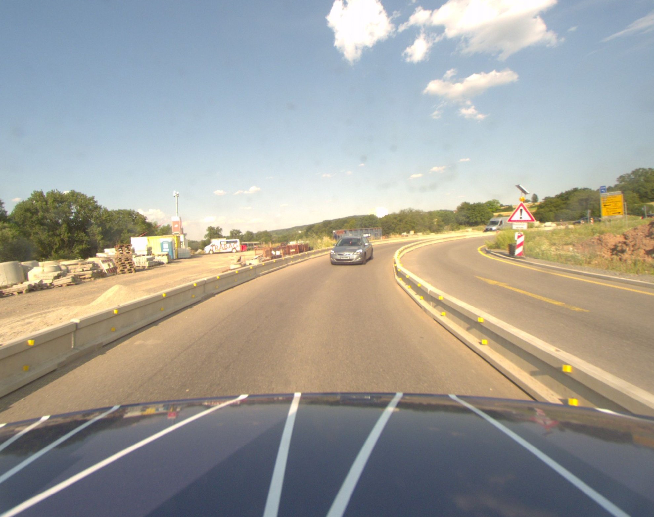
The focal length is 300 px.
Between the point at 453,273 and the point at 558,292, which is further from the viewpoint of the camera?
the point at 453,273

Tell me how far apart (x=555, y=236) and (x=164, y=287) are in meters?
30.3

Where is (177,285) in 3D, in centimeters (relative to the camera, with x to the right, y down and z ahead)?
(-608, 110, 1166)

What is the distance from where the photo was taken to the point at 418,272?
12861mm

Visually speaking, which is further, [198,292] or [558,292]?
[558,292]

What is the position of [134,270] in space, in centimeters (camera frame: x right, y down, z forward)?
(-1229, 79, 1808)

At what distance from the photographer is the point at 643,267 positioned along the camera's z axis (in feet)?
39.0

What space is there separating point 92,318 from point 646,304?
37.3 feet

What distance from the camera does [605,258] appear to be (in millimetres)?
16882

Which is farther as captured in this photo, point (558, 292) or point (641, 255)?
point (641, 255)

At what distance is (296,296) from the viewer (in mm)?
8497

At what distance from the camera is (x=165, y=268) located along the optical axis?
2049 centimetres

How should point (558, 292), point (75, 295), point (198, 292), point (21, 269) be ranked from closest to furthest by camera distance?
point (198, 292), point (558, 292), point (75, 295), point (21, 269)

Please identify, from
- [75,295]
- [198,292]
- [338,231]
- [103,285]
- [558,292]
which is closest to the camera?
[198,292]

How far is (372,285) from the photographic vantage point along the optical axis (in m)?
10.2

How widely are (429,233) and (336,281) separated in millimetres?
39538

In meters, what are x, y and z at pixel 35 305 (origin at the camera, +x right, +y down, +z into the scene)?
(-9.11, 1.48, 8.59)

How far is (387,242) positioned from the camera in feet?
121

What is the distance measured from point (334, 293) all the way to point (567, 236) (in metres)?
29.5

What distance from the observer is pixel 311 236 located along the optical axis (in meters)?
25.0

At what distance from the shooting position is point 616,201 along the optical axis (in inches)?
1610

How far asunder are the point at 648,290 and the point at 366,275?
7461 millimetres

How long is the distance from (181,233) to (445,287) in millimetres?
35572
